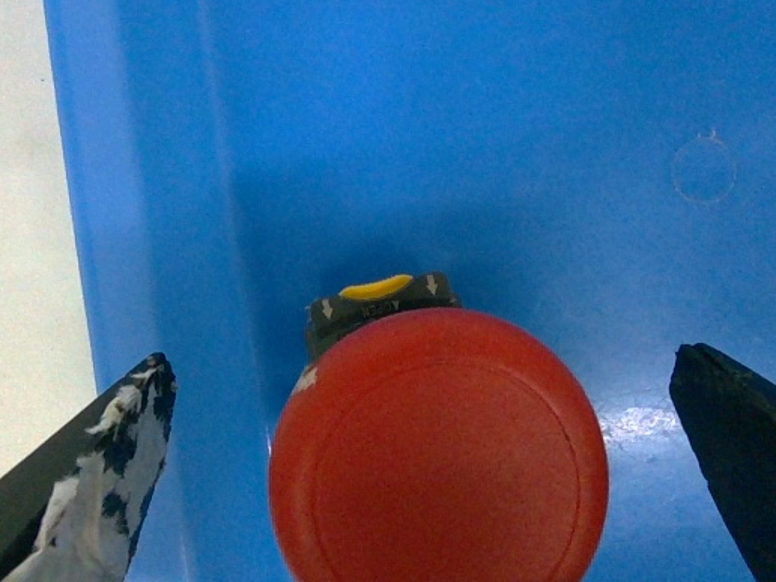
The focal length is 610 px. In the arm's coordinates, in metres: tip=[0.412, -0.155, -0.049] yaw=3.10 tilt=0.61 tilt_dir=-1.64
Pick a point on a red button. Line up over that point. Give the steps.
Red button: pixel (438, 448)
Spot straight below the gripper: (431, 376)
Gap right in the picture ≈ -0.002 m
Gap up in the picture ≈ -0.004 m
Picture right, in the arm's axes = (cos(yaw), sin(yaw)) = (cos(3.10), sin(3.10)) = (-0.999, 0.042)
Picture up, in the arm's axes = (-sin(yaw), cos(yaw)) = (-0.042, -0.999)
Move = gap right · picture right + gap up · picture up = -0.002 · (-0.999, 0.042) + (-0.004) · (-0.042, -0.999) = (0.002, 0.004) m
New position = tip + move = (0.412, -0.155) + (0.002, 0.004) = (0.414, -0.151) m
Length of the move = √(0.002² + 0.004²) = 0.004 m
Already lined up (within 0.02 m)? 0.004 < 0.02, so yes
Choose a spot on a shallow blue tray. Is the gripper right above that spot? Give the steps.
Shallow blue tray: pixel (483, 86)
Spot straight below the gripper: (431, 376)
Gap right in the picture ≈ 0.017 m
Gap up in the picture ≈ 0.062 m
Picture right, in the arm's axes = (cos(yaw), sin(yaw)) = (cos(3.10), sin(3.10)) = (-0.999, 0.042)
Picture up, in the arm's axes = (-sin(yaw), cos(yaw)) = (-0.042, -0.999)
Move = gap right · picture right + gap up · picture up = 0.017 · (-0.999, 0.042) + 0.062 · (-0.042, -0.999) = (-0.020, -0.061) m
New position = tip + move = (0.412, -0.155) + (-0.020, -0.061) = (0.392, -0.216) m
Length of the move = √((-0.020)² + (-0.061)²) = 0.064 m
Lined up (within 0.02 m)? 0.064 ≥ 0.02, so no
